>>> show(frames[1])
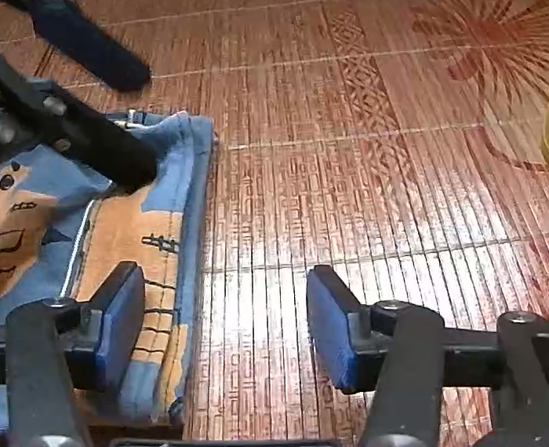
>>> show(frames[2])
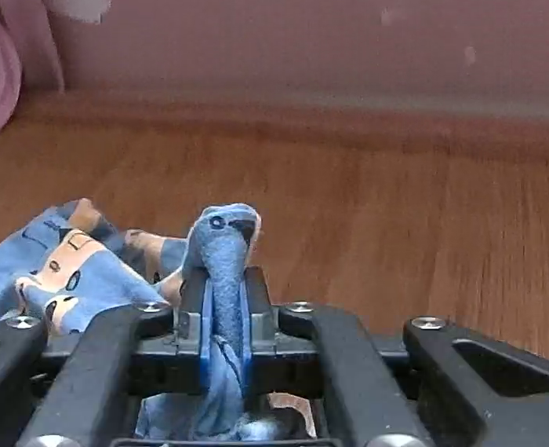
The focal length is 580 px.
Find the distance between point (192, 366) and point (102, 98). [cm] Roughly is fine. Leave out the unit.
55
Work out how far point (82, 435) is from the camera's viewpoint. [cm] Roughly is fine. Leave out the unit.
6
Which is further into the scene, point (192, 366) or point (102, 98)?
point (102, 98)
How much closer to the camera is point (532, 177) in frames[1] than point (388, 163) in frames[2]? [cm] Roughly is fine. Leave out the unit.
24
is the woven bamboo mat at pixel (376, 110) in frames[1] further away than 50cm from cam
No.
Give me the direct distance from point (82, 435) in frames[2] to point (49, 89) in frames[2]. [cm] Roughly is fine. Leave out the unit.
64
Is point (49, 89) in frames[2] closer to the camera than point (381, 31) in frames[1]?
No.
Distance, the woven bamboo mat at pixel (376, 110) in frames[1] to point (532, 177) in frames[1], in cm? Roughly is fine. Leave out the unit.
7
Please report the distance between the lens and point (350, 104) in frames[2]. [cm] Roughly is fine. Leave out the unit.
55
